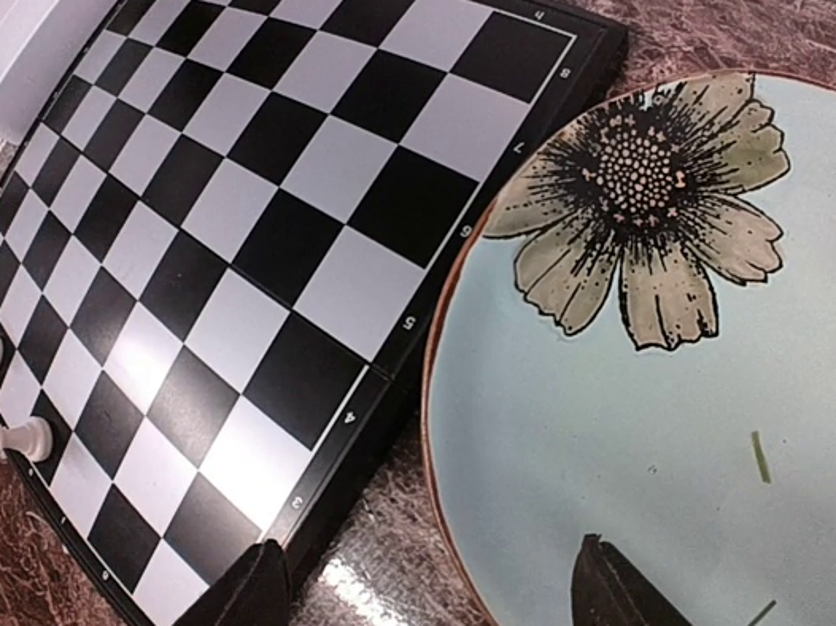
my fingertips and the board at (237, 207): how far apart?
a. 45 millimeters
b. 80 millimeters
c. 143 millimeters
c.
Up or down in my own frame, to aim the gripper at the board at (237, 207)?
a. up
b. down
a.
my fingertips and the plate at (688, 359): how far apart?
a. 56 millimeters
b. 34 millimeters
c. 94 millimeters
c.
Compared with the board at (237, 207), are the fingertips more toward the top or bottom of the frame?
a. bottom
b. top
a.
